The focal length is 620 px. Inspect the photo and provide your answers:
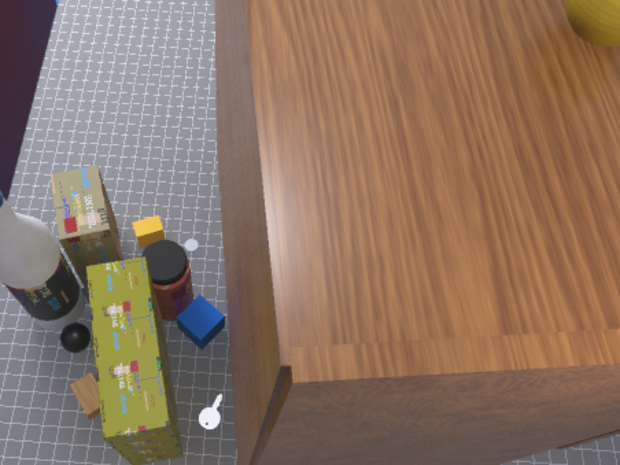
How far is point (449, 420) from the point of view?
0.314 meters

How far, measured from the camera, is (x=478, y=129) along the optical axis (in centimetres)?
27.2

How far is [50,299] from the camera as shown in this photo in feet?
2.344

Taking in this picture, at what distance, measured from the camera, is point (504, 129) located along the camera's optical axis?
0.274 metres

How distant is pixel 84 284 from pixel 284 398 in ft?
2.163

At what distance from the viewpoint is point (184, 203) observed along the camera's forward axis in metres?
0.915

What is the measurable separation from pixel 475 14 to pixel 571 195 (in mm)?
99

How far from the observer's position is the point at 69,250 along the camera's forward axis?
730 millimetres

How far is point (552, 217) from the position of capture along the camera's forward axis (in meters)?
0.257

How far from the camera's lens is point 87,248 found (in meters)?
0.741

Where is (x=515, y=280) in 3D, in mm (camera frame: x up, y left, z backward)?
(-18, -75, -242)

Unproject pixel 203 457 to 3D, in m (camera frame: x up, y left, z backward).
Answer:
(-0.281, 0.134, -0.754)

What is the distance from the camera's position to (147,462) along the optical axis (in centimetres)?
73.7

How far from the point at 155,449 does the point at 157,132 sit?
1.669 feet

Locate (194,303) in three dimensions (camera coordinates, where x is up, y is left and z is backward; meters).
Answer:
(-0.094, 0.153, -0.798)
